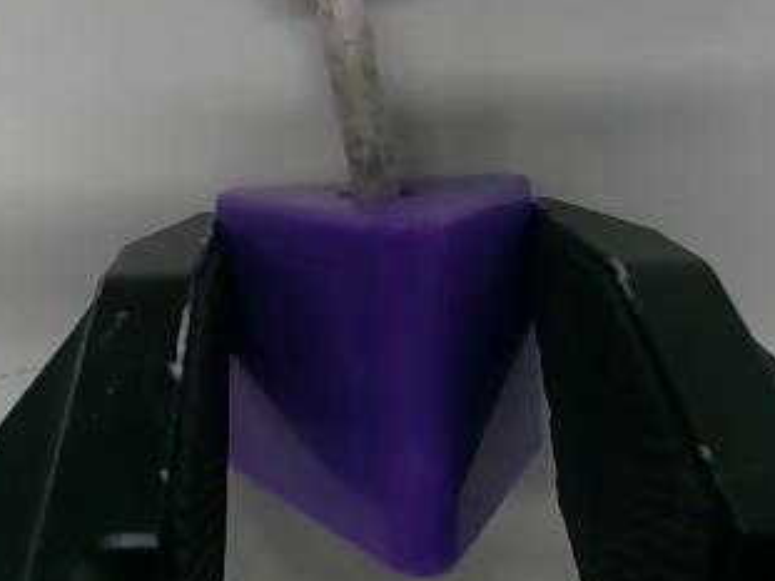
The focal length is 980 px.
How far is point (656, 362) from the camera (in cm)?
6.7
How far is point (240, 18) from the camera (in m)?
0.105
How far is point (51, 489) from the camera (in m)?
0.061
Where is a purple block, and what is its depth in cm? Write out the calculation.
Pixel: (387, 392)
Edges: (373, 206), (394, 567)
Apparent span = sqrt((394 - 373)^2 + (567 - 206)^2) = 362 px
Physical span ≈ 3.0 cm
Distance from the camera = focal length * physical span / apparent span = 980 * 3.0 / 362 = 8.1 cm
